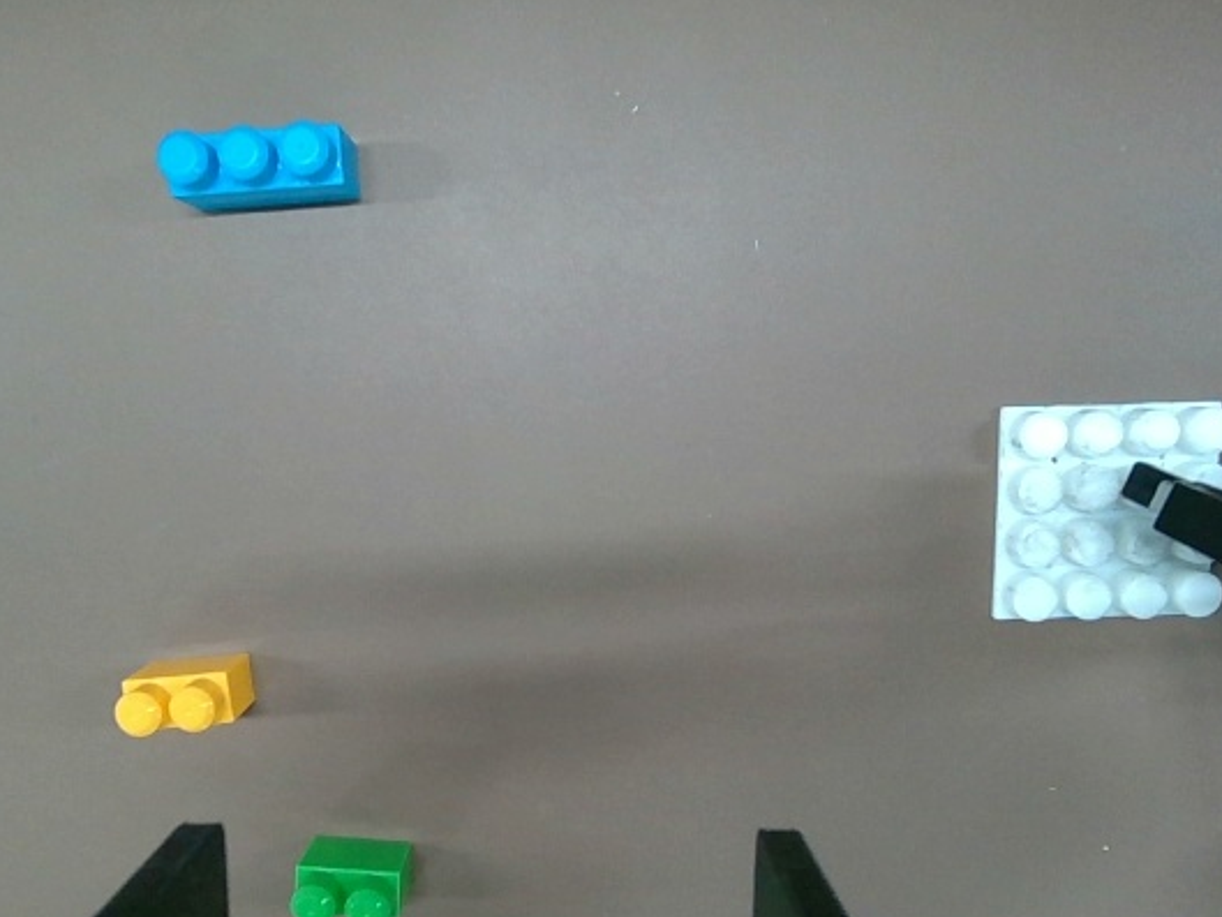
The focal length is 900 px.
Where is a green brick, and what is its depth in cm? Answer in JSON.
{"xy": [354, 881], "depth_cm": 52.6}
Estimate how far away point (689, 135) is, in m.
0.503
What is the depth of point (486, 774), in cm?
55.8
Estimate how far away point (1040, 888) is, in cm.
56.5
